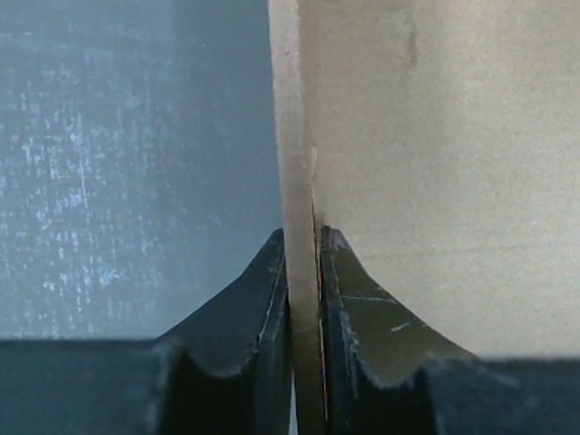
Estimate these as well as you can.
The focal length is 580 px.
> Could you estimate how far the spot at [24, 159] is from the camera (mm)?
Approx. 153mm
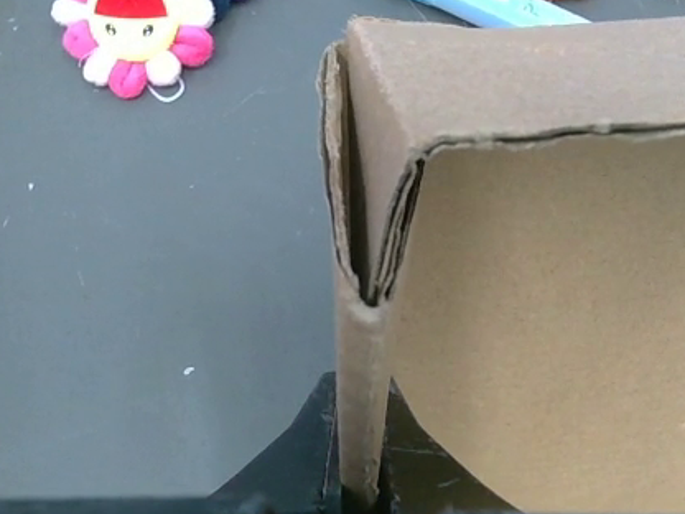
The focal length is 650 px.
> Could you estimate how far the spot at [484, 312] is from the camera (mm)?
Approx. 158mm
